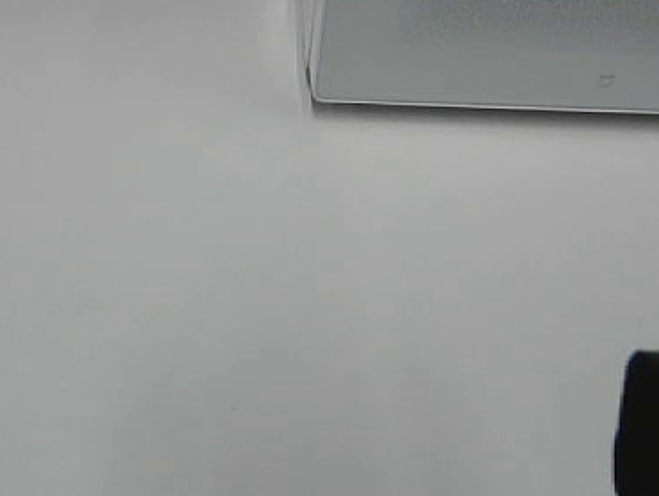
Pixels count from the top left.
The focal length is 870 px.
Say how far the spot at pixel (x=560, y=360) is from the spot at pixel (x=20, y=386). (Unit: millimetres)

246

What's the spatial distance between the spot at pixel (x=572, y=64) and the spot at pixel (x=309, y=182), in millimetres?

157

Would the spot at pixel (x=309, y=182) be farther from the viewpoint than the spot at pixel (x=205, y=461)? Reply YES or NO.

YES

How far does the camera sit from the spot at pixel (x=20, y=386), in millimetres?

387

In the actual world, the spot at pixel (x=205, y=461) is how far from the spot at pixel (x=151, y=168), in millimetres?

175

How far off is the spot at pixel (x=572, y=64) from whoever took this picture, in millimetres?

482

